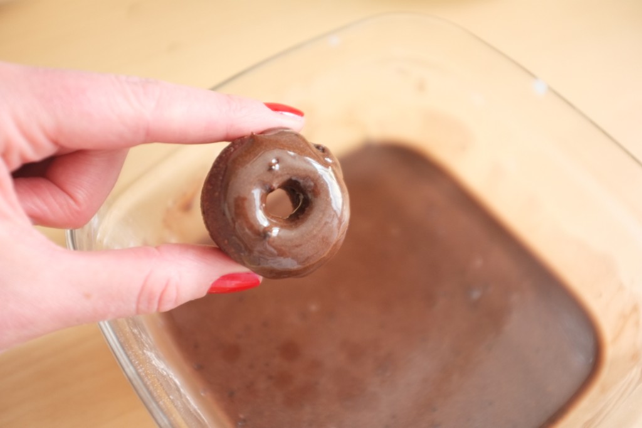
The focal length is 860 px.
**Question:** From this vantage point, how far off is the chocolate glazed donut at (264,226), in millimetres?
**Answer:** Around 252 millimetres

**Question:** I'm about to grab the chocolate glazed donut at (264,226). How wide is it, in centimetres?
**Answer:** Around 5 centimetres

